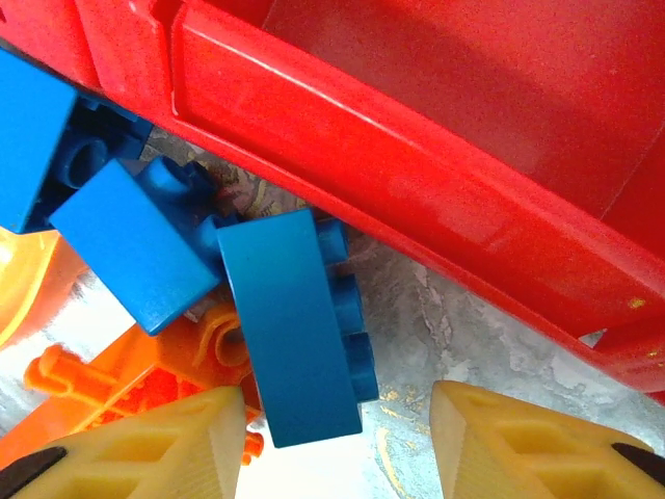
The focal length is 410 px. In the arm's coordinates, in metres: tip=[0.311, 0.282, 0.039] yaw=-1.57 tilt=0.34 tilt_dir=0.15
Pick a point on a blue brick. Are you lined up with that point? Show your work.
Blue brick: pixel (292, 327)
Where the gripper would land: (338, 403)
Offset right in the image ≈ -0.008 m
Offset up in the image ≈ 0.022 m
Image right, in the arm's axes = (cos(yaw), sin(yaw)) = (cos(-1.57), sin(-1.57)) = (0.001, -1.000)
Image up, in the arm's axes = (-sin(yaw), cos(yaw)) = (1.000, 0.001)
Move = offset right × image right + offset up × image up = -0.008 × (0.001, -1.000) + 0.022 × (1.000, 0.001) = (0.022, 0.008) m
Goal = tip + move = (0.311, 0.282) + (0.022, 0.008) = (0.333, 0.290) m
Length of the move = √(0.022² + 0.008²) = 0.023 m
Lined up (within 0.02 m)? 0.023 ≥ 0.02, so no
